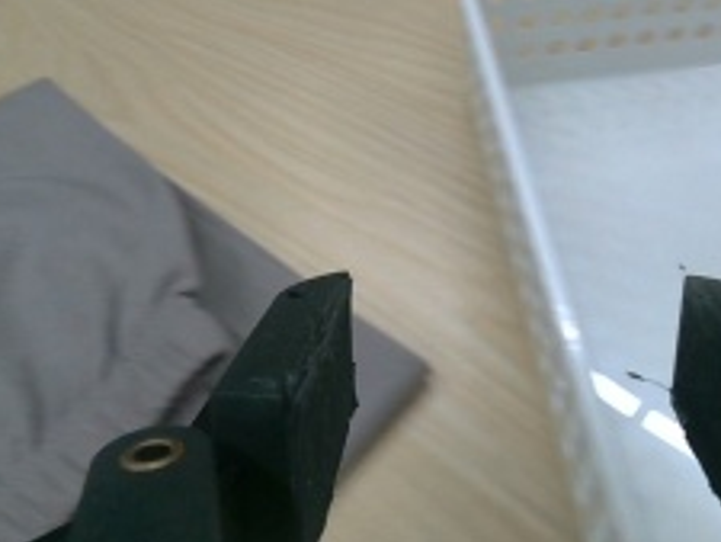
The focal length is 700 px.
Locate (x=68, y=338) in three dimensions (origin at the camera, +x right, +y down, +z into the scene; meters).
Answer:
(-0.099, 0.023, 0.256)

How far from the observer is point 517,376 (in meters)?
0.25

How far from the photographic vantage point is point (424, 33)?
1.237 feet

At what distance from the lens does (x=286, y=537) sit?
0.07 meters

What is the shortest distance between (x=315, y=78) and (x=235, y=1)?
0.09m

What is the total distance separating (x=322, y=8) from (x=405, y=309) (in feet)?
0.69

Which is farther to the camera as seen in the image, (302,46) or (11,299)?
(302,46)

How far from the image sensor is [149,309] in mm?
255

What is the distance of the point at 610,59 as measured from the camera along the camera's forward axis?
13.11 inches

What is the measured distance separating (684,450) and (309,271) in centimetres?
15.8

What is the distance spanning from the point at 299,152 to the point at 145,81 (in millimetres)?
101

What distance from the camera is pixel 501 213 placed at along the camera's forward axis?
0.943ft

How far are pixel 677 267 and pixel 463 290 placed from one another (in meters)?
0.09

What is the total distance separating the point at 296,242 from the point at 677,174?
0.17 meters

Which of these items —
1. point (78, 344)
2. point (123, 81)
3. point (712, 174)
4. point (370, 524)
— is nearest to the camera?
point (370, 524)

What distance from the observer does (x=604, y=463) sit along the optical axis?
147 millimetres

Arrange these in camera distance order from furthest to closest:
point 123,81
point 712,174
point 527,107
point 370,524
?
1. point 123,81
2. point 527,107
3. point 712,174
4. point 370,524

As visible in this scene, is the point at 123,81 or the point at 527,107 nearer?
the point at 527,107

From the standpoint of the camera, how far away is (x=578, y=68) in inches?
13.26

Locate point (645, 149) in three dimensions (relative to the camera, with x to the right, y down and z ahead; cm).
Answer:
(13.2, -5.7, 30.8)

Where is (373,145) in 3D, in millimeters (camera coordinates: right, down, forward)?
(7, -59, 330)

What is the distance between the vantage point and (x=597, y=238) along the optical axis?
28.2 centimetres

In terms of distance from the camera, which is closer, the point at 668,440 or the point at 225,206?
the point at 668,440
